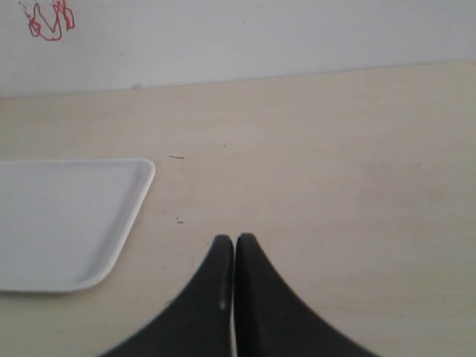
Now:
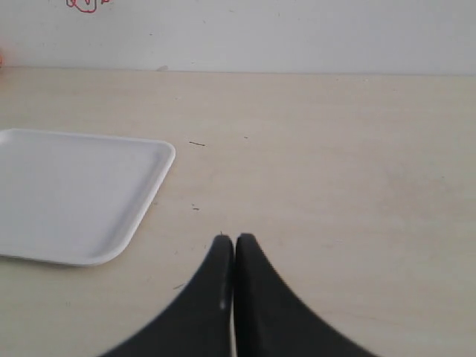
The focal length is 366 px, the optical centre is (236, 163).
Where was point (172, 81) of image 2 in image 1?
[146, 98]
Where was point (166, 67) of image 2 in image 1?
[139, 85]
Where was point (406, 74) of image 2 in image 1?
[374, 68]
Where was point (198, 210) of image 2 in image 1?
[182, 223]
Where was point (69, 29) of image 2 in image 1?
[38, 57]
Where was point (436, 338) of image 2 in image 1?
[425, 320]
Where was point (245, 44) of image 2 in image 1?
[215, 54]
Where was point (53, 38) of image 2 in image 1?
[23, 68]
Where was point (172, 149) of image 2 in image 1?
[151, 166]
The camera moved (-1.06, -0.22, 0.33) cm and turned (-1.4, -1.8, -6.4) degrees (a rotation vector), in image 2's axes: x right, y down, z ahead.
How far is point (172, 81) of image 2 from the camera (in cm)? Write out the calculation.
Same point in image 1: (146, 98)
Lens distortion: small
With the camera's turn undone = (146, 98) rotated by (1.4, 1.8, 6.4) degrees = (166, 80)
Parallax in x = 166 - 172 = -6 px, too small to triangulate
Estimated depth ~ 64.9 cm
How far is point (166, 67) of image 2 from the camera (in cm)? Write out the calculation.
Same point in image 1: (139, 85)
Lens distortion: small
With the camera's turn undone = (139, 85) rotated by (1.4, 1.8, 6.4) degrees = (160, 67)
Parallax in x = 160 - 166 = -6 px, too small to triangulate
Estimated depth ~ 68.2 cm
